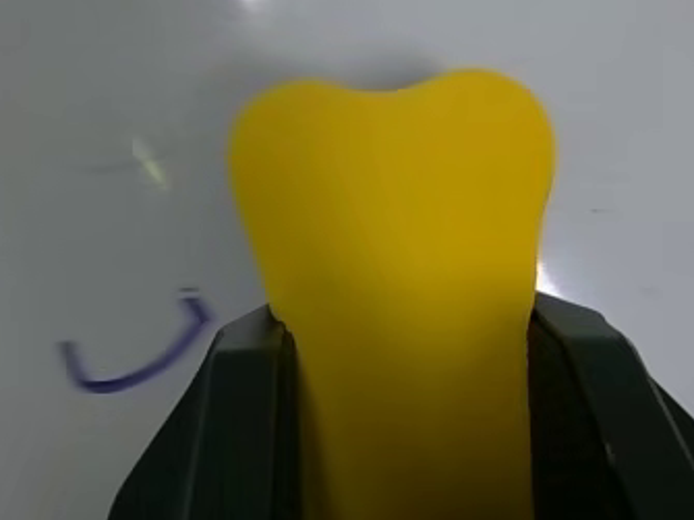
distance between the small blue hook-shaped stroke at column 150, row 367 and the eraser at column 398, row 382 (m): 0.038
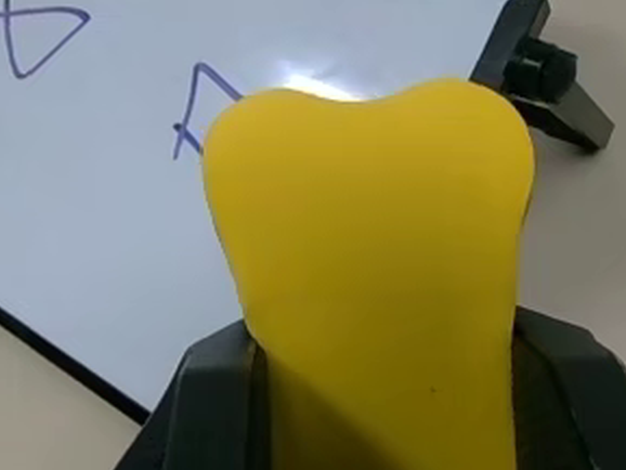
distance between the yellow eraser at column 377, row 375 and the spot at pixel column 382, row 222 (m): 0.016
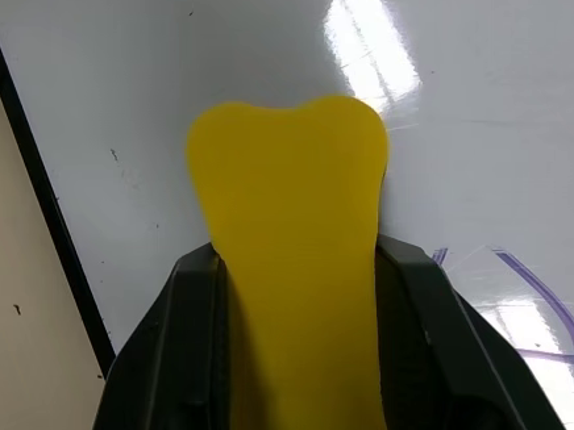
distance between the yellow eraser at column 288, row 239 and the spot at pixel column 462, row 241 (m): 0.043
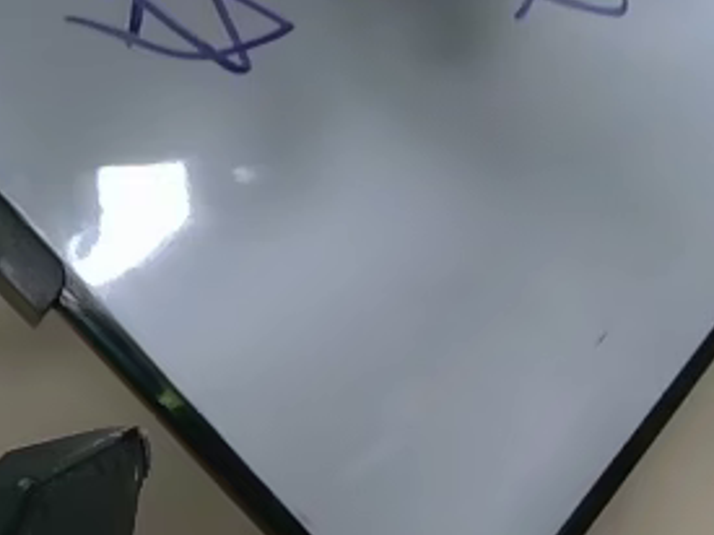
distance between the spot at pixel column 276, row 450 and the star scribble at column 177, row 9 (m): 0.080
